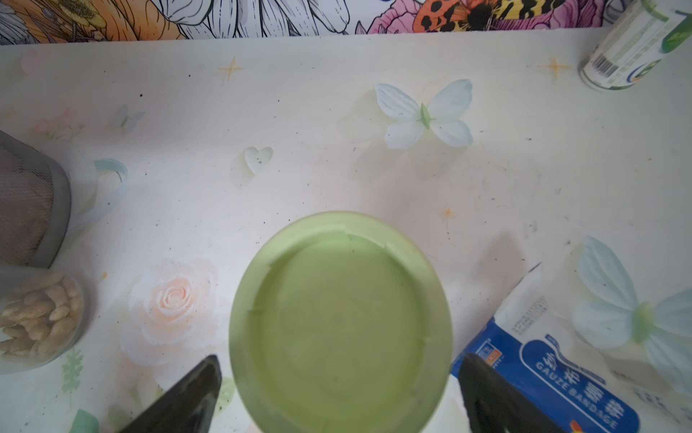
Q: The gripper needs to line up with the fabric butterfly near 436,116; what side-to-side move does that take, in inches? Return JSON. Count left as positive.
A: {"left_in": -4.0}
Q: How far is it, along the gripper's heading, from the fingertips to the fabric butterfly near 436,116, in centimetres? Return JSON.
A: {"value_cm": 21.9}
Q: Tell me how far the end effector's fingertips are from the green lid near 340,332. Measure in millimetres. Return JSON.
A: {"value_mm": 14}
